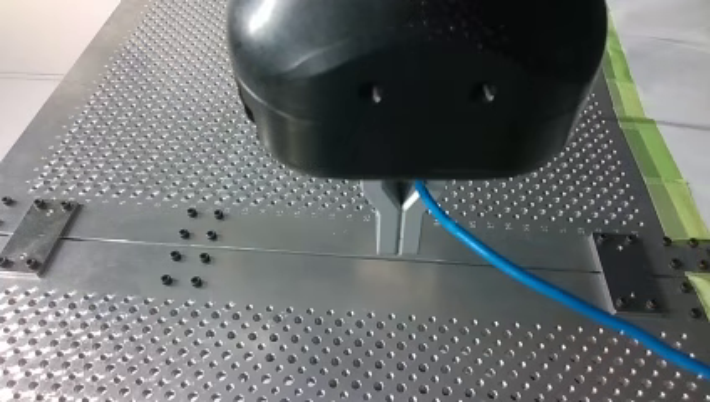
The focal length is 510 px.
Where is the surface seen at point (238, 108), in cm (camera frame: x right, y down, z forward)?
(-16.8, -15.0, 70.2)

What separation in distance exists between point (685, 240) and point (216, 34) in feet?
2.361

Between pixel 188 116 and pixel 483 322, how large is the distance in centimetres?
46.7

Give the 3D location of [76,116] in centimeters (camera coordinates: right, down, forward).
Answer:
(-38.0, -13.4, 68.2)

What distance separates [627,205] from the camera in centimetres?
59.8

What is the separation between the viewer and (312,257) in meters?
0.540

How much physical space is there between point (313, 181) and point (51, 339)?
0.312 m

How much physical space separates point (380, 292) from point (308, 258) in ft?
0.281

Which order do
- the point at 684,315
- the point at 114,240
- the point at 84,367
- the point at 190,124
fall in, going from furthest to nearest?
the point at 190,124 → the point at 114,240 → the point at 684,315 → the point at 84,367

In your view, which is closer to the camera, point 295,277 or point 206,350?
point 206,350

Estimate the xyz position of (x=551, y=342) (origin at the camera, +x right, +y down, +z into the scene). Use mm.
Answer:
(180, 118, 481)

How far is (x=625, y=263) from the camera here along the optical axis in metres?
0.538

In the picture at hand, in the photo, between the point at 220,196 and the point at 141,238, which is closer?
the point at 141,238

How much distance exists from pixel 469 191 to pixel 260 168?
25.6 centimetres

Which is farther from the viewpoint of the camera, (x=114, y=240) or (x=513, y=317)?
(x=114, y=240)

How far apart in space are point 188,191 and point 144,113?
0.558 ft

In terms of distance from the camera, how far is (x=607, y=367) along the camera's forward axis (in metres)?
0.466

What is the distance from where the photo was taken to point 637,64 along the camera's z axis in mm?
794

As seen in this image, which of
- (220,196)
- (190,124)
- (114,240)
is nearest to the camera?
(114,240)

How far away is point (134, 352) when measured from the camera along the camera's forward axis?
0.467 meters

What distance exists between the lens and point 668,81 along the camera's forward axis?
768 millimetres

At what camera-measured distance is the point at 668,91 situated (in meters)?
0.750

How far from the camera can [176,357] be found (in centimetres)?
46.4
